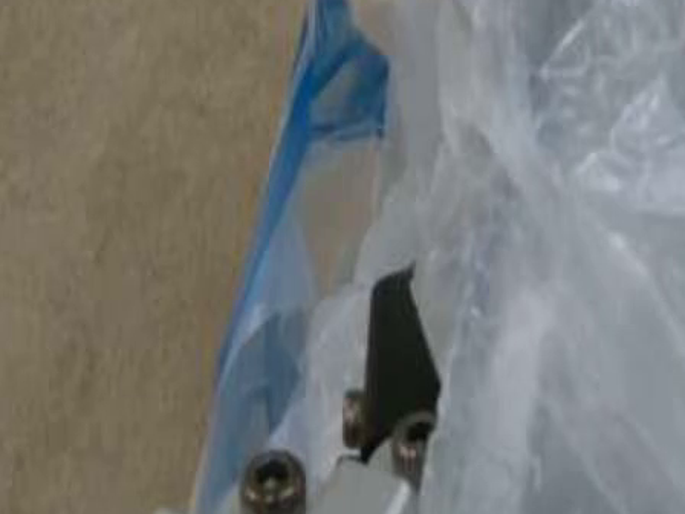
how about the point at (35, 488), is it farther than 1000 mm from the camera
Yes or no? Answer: No
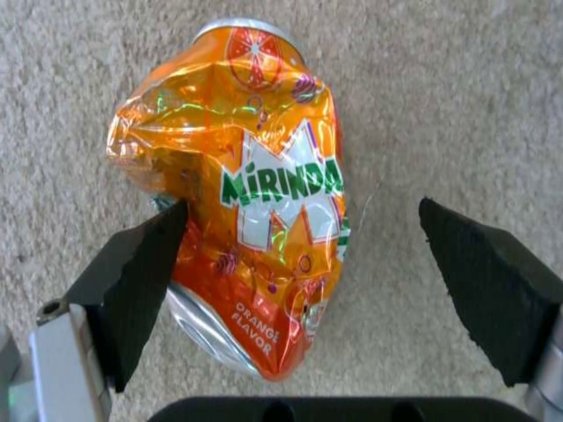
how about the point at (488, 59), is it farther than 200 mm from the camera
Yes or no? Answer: No
